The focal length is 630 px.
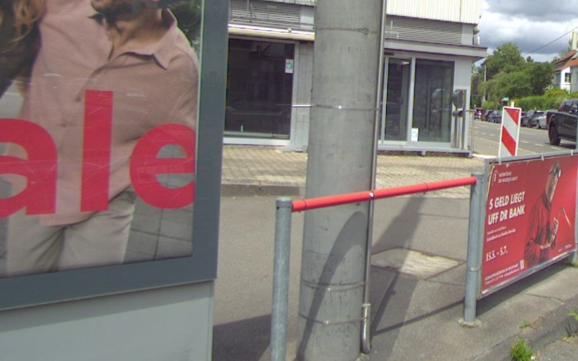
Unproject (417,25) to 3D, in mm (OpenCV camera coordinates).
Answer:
(3002, -3512, 14290)

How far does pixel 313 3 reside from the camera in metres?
13.7

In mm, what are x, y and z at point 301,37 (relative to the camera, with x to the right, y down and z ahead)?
(289, -2955, 13500)

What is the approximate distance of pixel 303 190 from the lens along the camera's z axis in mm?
8540

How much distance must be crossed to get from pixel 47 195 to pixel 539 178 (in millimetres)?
3555

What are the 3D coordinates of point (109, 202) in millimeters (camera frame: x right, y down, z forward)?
(-2008, 224, 7808)

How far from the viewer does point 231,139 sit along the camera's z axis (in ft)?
9.55

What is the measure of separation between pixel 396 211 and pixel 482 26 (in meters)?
9.48

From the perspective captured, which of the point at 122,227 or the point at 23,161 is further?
the point at 122,227

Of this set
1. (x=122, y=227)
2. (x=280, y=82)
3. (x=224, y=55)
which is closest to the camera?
(x=224, y=55)

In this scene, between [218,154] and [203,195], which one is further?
[203,195]

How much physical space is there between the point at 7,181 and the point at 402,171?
28.1 ft

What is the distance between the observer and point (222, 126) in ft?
9.56

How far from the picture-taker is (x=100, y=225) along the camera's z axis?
6.74 metres

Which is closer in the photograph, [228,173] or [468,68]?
[228,173]

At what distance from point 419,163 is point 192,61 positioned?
9.60 m

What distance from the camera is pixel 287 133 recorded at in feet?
46.7

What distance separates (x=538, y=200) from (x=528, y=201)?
0.24 m

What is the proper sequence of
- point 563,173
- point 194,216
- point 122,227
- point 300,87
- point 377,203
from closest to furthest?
point 563,173
point 122,227
point 194,216
point 377,203
point 300,87

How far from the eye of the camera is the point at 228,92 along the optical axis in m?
2.94

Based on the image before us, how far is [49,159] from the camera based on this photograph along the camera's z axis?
260 centimetres

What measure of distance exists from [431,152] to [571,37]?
14.7ft

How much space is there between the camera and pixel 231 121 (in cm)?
291
